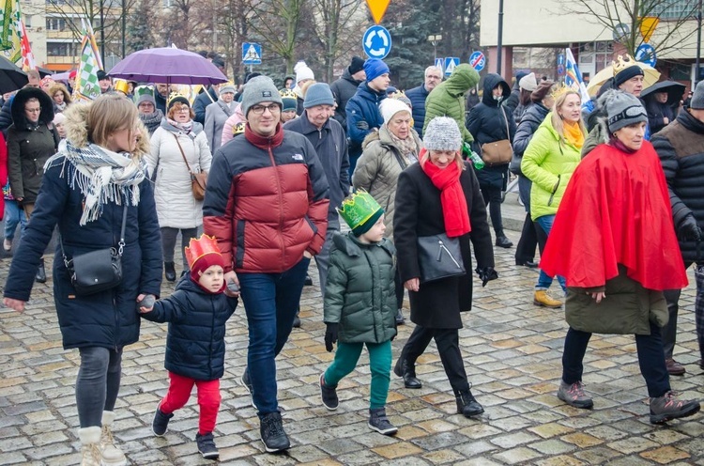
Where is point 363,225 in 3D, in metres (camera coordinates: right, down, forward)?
(0.07, -0.05, 6.04)

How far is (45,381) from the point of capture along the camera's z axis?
23.3 ft

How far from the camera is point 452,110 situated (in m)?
11.0

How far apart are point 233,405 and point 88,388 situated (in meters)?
1.42

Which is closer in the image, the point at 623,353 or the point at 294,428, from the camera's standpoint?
the point at 294,428

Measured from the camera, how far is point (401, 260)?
6.31 m

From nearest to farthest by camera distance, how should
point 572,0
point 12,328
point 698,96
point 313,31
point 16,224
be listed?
point 698,96 < point 12,328 < point 16,224 < point 572,0 < point 313,31

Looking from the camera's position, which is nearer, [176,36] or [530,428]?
[530,428]

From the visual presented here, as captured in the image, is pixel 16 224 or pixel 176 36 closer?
pixel 16 224

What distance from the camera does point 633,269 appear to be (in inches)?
243

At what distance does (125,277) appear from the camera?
17.5ft

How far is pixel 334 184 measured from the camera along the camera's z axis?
8750 millimetres

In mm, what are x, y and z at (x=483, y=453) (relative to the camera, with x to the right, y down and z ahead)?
(715, 1193, 5660)

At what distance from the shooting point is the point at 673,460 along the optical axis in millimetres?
5551

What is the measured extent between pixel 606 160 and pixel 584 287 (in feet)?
2.50

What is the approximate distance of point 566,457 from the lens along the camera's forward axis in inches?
220

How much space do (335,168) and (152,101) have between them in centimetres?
439

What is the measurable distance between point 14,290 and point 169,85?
9.53 m

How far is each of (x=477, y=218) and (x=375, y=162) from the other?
1.68m

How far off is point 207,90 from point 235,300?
13246 mm

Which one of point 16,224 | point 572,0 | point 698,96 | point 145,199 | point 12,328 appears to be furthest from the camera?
point 572,0

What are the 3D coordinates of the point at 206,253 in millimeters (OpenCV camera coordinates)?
(-768, 107, 5531)

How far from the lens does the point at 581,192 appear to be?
6.19m
